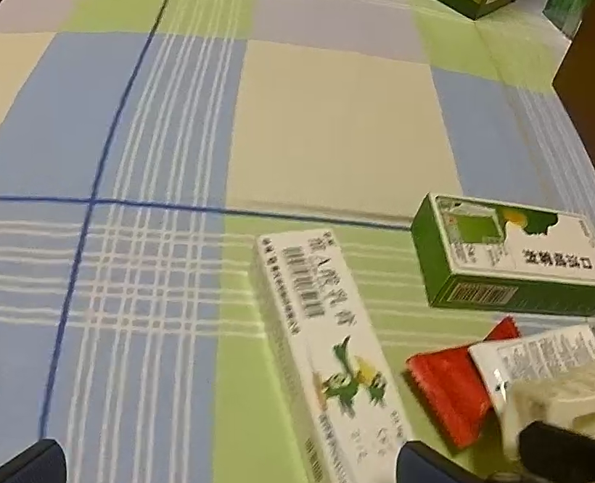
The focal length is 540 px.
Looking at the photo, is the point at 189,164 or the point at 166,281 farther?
the point at 189,164

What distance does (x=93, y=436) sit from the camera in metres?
0.199

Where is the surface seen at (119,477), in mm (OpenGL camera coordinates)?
(-69, -92, -190)

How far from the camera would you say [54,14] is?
37.9 cm

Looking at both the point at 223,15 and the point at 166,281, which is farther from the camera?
the point at 223,15

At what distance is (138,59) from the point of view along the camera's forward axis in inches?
13.93

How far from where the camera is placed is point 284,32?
1.326 feet

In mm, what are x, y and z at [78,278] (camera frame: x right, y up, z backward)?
(-104, -16, -244)

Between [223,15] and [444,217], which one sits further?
[223,15]

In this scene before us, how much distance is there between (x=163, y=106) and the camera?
0.328m

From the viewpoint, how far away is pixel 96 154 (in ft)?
0.965

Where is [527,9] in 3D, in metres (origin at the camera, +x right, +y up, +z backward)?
(0.270, 0.274, -0.550)

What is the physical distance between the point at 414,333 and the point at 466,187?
0.390 feet

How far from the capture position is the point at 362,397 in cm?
20.5

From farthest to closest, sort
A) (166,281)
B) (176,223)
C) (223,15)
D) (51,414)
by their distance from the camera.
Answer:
1. (223,15)
2. (176,223)
3. (166,281)
4. (51,414)

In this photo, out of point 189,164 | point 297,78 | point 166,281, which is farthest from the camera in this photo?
point 297,78

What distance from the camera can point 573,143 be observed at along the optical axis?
1.302 ft

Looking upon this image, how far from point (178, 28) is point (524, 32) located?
1.153 feet

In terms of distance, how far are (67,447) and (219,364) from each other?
7.5cm

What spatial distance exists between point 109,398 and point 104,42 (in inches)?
10.56

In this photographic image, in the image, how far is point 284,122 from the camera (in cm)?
33.6

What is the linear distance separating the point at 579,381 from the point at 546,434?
0.038 meters

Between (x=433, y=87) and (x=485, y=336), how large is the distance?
209 millimetres
